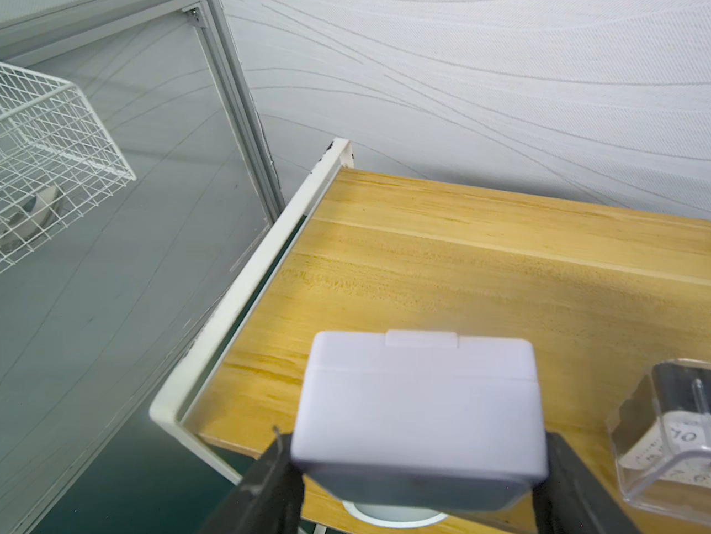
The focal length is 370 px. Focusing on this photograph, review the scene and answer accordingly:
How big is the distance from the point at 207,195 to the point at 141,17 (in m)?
0.24

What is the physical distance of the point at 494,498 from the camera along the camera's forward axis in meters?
0.09

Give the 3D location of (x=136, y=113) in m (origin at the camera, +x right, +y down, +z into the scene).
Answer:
(-0.266, -0.178, 0.491)

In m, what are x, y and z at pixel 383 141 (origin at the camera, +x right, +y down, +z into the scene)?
(0.047, -0.177, 0.553)

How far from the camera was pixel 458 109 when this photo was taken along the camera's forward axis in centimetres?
46.3

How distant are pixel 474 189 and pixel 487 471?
21.7cm

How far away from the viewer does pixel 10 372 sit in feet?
1.51

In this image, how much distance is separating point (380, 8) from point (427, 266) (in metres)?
0.35

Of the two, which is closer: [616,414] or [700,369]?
[700,369]

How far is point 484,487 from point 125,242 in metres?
0.56

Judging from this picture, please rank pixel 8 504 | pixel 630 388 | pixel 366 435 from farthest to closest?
pixel 8 504 → pixel 630 388 → pixel 366 435

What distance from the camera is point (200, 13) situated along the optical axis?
51.0cm

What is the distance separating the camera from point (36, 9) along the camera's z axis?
391mm

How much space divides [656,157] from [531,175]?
142 mm

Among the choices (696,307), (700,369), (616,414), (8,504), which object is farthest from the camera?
(8,504)

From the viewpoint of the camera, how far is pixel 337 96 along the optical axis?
540 mm

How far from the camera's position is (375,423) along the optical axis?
83mm

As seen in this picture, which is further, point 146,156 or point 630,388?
point 146,156

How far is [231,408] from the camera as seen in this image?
0.18 metres

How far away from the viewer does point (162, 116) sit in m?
0.52

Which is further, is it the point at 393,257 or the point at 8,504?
the point at 8,504

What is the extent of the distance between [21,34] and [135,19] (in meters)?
0.11

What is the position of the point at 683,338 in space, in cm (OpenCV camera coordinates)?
(17.2, 3.5, 17.4)
